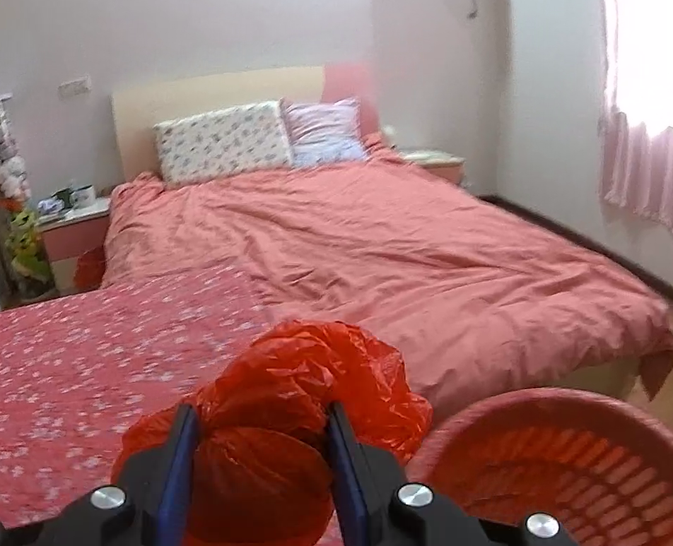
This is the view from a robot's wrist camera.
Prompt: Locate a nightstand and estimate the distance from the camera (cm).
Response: (x=73, y=231), 186.8 centimeters

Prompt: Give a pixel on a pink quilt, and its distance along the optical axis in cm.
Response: (x=370, y=259), 120.6 centimeters

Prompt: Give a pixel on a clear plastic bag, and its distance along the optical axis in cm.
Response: I can't find the clear plastic bag in this picture.

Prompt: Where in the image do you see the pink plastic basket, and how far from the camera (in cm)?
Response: (x=617, y=485), 31.1 centimeters

